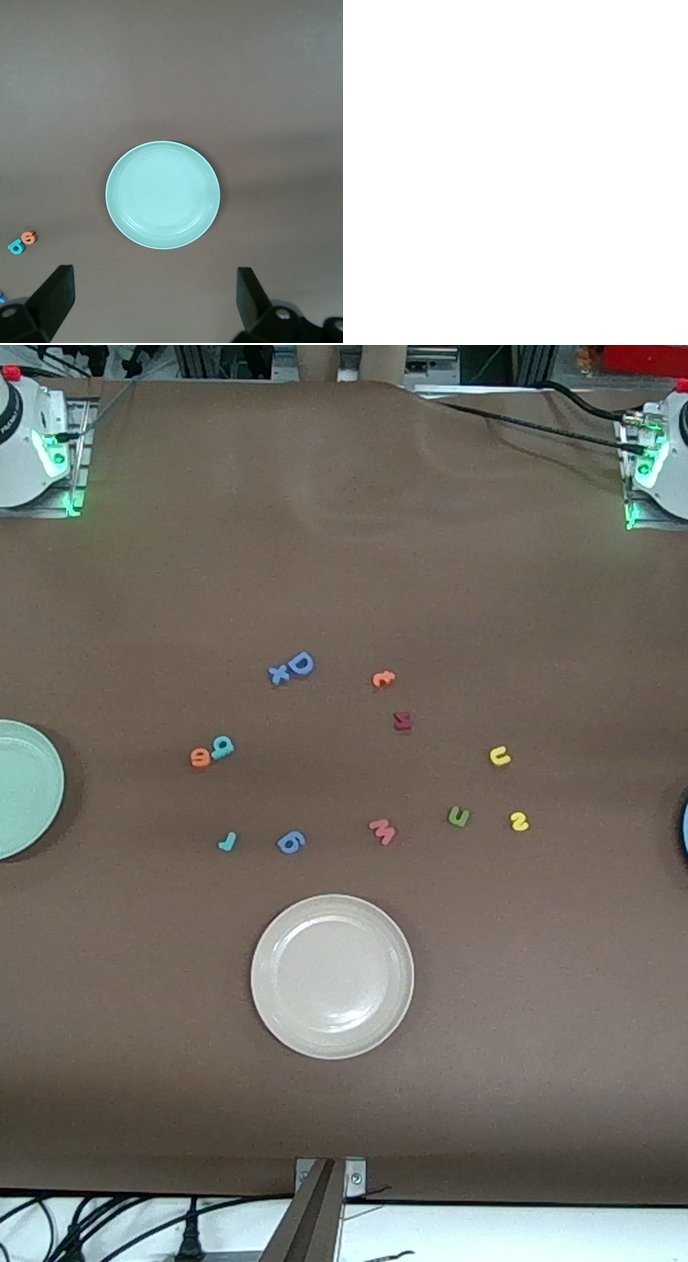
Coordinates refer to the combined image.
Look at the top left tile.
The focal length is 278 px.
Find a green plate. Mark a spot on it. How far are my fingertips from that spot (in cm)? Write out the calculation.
Where the fingertips would meet: at (158, 273), depth ≈ 16.4 cm
Green plate: at (162, 194), depth ≈ 50.2 cm
Forward = object depth - fingertip depth = 50.2 - 16.4 = 33.8 cm
Right of the fingertips ≈ -1.4 cm
Down from the fingertips ≈ -2.0 cm
Distance = sqrt(forward^2 + right^2 + down^2) = sqrt(33.8^2 + (-1.4)^2 + (-2.0)^2) = 33.9 cm
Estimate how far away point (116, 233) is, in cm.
52.6
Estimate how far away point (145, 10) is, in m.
0.429
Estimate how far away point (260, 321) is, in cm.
10.3
